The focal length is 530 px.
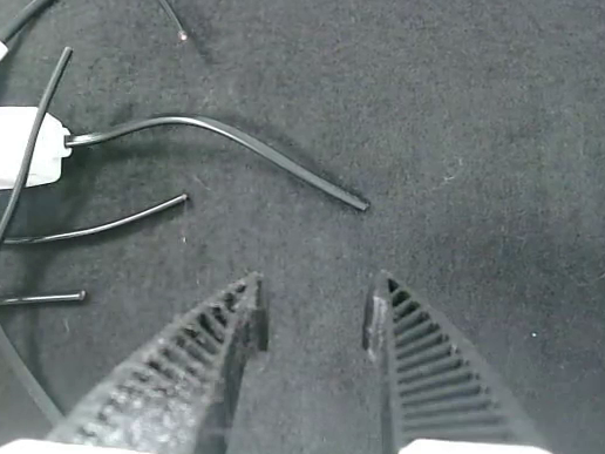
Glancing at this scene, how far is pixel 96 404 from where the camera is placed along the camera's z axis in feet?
0.293

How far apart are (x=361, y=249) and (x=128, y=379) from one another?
120mm

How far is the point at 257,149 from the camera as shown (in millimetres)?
210

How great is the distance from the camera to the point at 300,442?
7.51 inches

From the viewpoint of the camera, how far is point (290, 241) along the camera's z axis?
0.669ft

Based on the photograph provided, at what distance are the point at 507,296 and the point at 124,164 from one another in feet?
0.514

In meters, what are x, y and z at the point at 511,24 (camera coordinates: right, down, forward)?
(0.082, -0.079, 0.207)

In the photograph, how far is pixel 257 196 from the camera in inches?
8.23

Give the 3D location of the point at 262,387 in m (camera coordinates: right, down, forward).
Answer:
(-0.015, 0.059, 0.196)

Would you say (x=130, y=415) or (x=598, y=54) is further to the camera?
(x=598, y=54)

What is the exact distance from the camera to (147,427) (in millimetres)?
85

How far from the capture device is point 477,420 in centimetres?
9.8

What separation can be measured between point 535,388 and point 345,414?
0.065 meters

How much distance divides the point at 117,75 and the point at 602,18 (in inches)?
7.69

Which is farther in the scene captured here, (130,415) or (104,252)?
(104,252)

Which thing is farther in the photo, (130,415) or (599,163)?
(599,163)

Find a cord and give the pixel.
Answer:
(19,180)

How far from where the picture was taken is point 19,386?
20.8cm
